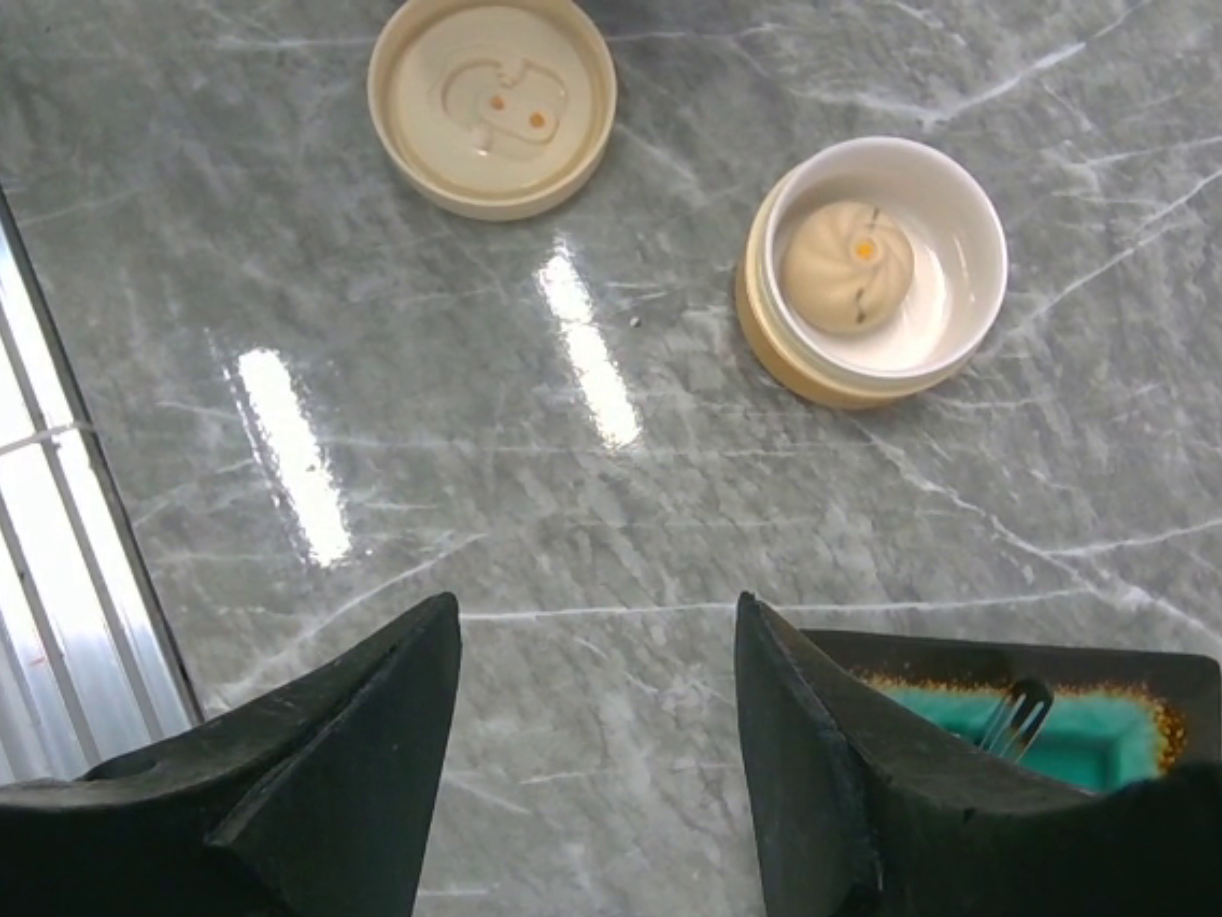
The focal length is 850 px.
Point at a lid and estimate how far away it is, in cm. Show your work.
Pixel: (489, 95)
Edges: (373, 110), (614, 110)
Size in pixels = 614 - 373 = 241 px
True size ≈ 11.4 cm
Depth = focal length × true size / size in pixels = 850 × 11.4 / 241 = 40.2 cm
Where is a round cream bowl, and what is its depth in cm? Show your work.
Pixel: (911, 354)
Edges: (772, 372), (969, 176)
Size in pixels = √((969 - 772)² + (372 - 176)²) = 278 px
True size ≈ 12.1 cm
Depth = focal length × true size / size in pixels = 850 × 12.1 / 278 = 37.0 cm
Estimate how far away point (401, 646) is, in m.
0.117
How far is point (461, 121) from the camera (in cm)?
40.9
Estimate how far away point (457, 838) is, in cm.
38.8
